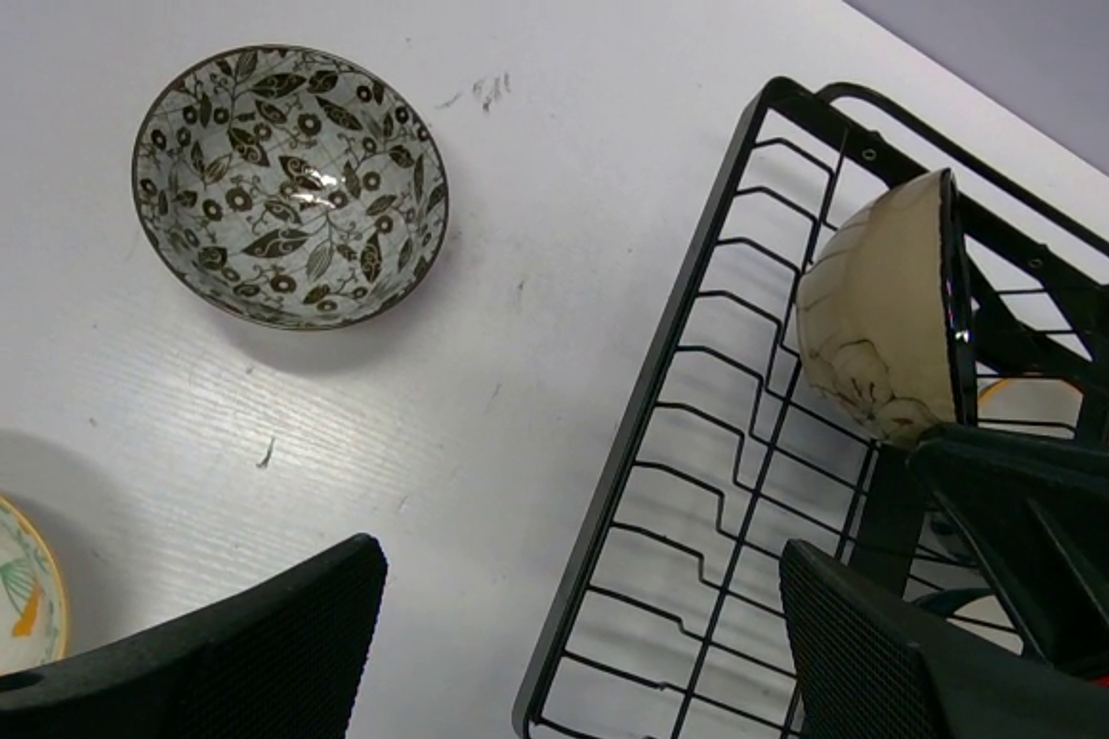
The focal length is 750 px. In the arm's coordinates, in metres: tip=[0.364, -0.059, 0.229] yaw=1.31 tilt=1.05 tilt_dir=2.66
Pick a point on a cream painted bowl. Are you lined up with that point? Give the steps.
Cream painted bowl: pixel (884, 300)
Where the gripper would land if it went straight down: (437, 556)
Error right in the picture ≈ 0.125 m
Error up in the picture ≈ 0.086 m
Picture right, in the arm's axes = (cos(yaw), sin(yaw)) = (cos(1.31), sin(1.31)) = (0.258, 0.966)
Picture up, in the arm's axes = (-sin(yaw), cos(yaw)) = (-0.966, 0.258)
Move = error right × picture right + error up × picture up = 0.125 × (0.258, 0.966) + 0.086 × (-0.966, 0.258) = (-0.051, 0.143) m
New position = tip + move = (0.364, -0.059) + (-0.051, 0.143) = (0.313, 0.084) m
Length of the move = √((-0.051)² + 0.143²) = 0.152 m
Lined up (within 0.02 m)? 0.152 ≥ 0.02, so no
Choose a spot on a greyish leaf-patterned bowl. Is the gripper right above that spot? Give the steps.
Greyish leaf-patterned bowl: pixel (291, 190)
Where the gripper would land if it went straight down: (437, 556)
Error right in the picture ≈ -0.075 m
Error up in the picture ≈ 0.164 m
Picture right, in the arm's axes = (cos(yaw), sin(yaw)) = (cos(1.31), sin(1.31)) = (0.258, 0.966)
Picture up, in the arm's axes = (-sin(yaw), cos(yaw)) = (-0.966, 0.258)
Move = error right × picture right + error up × picture up = -0.075 × (0.258, 0.966) + 0.164 × (-0.966, 0.258) = (-0.178, -0.030) m
New position = tip + move = (0.364, -0.059) + (-0.178, -0.030) = (0.186, -0.089) m
Length of the move = √((-0.178)² + (-0.030)²) = 0.181 m
Lined up (within 0.02 m)? 0.181 ≥ 0.02, so no
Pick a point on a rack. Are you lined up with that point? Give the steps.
Rack: pixel (659, 688)
Where the gripper would land if it went straight down: (437, 556)
Error right in the picture ≈ 0.114 m
Error up in the picture ≈ -0.066 m
Picture right, in the arm's axes = (cos(yaw), sin(yaw)) = (cos(1.31), sin(1.31)) = (0.258, 0.966)
Picture up, in the arm's axes = (-sin(yaw), cos(yaw)) = (-0.966, 0.258)
Move = error right × picture right + error up × picture up = 0.114 × (0.258, 0.966) + (-0.066) × (-0.966, 0.258) = (0.093, 0.093) m
New position = tip + move = (0.364, -0.059) + (0.093, 0.093) = (0.457, 0.034) m
Length of the move = √(0.093² + 0.093²) = 0.132 m
Lined up (within 0.02 m)? 0.132 ≥ 0.02, so no
